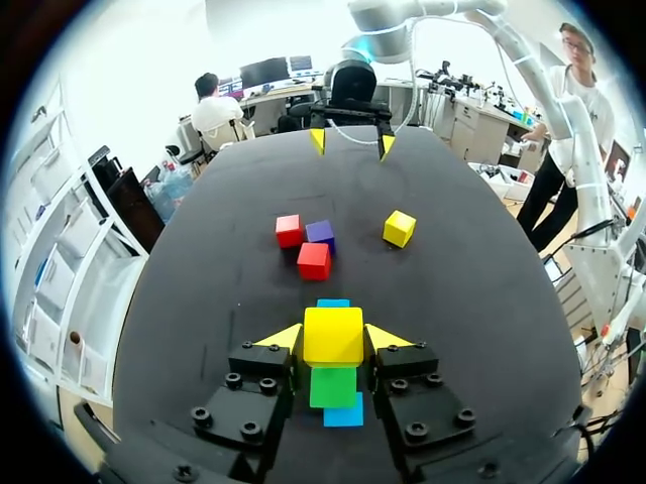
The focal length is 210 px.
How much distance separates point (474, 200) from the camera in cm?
32.8

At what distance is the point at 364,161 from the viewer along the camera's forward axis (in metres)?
0.420

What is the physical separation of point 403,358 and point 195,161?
7.946 feet

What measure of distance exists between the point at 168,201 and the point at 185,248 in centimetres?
175.8

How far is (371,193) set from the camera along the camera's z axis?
347 millimetres

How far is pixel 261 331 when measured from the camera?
20.4cm

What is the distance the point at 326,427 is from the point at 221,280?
21.2 cm

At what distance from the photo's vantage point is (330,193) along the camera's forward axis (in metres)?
0.353

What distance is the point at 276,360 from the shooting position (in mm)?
69

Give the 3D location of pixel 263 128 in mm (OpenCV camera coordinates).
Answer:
(-891, -1526, 2343)

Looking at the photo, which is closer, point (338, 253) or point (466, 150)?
point (338, 253)

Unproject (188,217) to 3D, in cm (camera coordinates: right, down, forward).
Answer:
(-28.7, -5.8, 34.8)

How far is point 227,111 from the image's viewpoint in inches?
54.68

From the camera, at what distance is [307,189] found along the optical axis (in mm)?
366

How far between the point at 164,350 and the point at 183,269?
128 millimetres

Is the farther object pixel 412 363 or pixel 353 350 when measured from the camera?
pixel 353 350

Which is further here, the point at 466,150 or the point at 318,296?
the point at 466,150

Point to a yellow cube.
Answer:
(333, 334)
